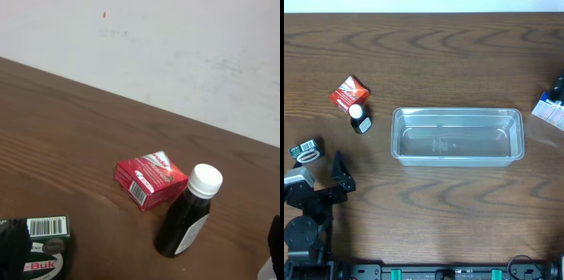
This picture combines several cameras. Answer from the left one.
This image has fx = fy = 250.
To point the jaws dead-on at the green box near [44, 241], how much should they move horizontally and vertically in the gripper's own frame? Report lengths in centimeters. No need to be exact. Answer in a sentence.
The offset is 8 cm to the left and 9 cm down.
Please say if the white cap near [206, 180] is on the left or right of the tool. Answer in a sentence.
I'd say right.
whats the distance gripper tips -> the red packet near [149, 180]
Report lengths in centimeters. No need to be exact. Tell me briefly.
24 cm in a straight line.
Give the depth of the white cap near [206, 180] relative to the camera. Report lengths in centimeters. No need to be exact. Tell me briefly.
About 24 cm from the camera.
